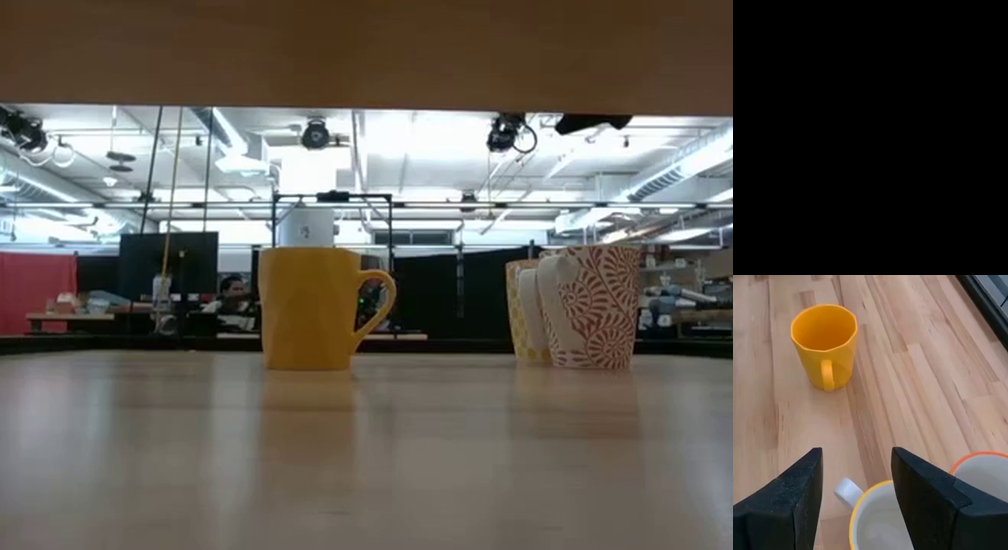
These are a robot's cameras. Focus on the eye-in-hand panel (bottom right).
What 3D move, in the hand's own frame, puts the fingertips on the yellow-rimmed mug at 880,523? Measure in m. right: 0.042 m, down: 0.170 m, forward: 0.134 m
After a 0.2 m push forward along its pointing axis, is the end effector still shy of the orange-rimmed mug at 1003,485? no
In this picture, the orange-rimmed mug at 1003,485 is left of the gripper or right? right
wrist camera vertical offset from the gripper's centerline to the orange-rimmed mug at 1003,485
Measure in m. down: 0.090 m
